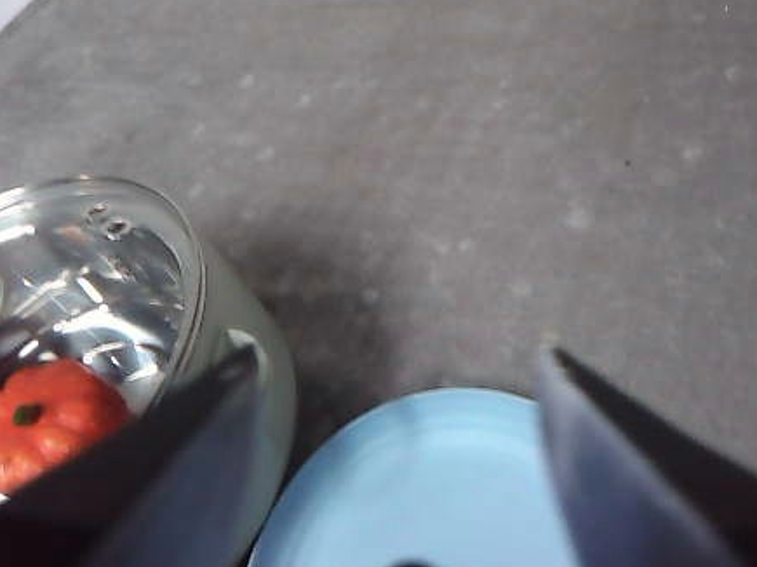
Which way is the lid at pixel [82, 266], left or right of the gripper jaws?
left
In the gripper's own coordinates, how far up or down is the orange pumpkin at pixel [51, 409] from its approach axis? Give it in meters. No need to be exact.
down: 0.16
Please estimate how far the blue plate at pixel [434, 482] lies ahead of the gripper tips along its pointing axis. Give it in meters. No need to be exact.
0.22
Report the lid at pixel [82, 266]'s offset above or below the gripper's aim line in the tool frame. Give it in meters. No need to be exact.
down: 0.13
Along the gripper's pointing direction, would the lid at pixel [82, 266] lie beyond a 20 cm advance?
yes
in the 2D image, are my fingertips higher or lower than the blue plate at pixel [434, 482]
higher
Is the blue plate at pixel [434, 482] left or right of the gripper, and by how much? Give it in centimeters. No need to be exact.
right: 2
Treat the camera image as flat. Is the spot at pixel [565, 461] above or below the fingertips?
below
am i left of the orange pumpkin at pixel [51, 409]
no
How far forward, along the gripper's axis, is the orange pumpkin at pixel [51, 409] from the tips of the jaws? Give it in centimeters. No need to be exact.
22
